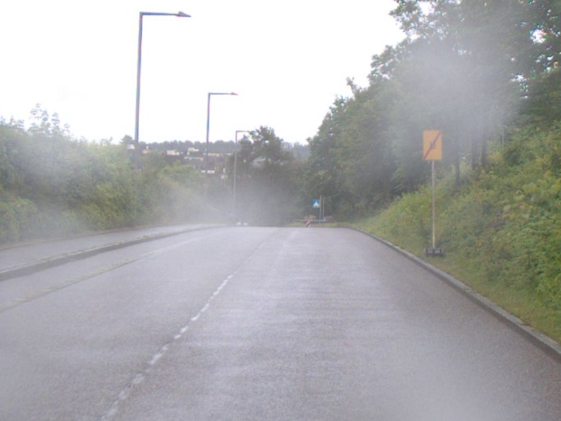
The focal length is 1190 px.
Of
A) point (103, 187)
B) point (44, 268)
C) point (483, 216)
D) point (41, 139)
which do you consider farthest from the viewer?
point (103, 187)

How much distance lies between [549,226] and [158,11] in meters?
31.9

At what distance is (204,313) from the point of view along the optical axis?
564 inches

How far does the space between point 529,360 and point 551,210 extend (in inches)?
333

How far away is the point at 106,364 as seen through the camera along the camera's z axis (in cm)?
996

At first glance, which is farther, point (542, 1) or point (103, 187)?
point (103, 187)

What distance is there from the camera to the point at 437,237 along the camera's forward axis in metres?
27.3

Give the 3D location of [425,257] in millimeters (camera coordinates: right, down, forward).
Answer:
(3064, 954, 25138)

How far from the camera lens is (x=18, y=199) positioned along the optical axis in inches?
1167

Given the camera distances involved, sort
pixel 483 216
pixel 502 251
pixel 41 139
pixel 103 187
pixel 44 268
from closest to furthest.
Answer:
pixel 502 251
pixel 44 268
pixel 483 216
pixel 41 139
pixel 103 187

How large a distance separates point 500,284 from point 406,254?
11144 mm

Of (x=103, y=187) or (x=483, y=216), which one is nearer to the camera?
(x=483, y=216)

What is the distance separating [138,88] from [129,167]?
3.67 meters

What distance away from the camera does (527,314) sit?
13212mm

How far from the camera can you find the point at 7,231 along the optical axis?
27628 millimetres

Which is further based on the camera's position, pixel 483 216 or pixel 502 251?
pixel 483 216

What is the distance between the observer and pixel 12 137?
103ft

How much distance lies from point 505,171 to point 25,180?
1326 centimetres

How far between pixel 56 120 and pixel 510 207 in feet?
64.0

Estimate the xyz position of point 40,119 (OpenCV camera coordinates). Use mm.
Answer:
(-7436, -2685, 37312)

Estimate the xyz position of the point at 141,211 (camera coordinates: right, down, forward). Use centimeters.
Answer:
(-536, 5, 4647)

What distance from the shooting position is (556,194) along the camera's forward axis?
64.4 feet

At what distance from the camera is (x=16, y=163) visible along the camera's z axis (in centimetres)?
3107
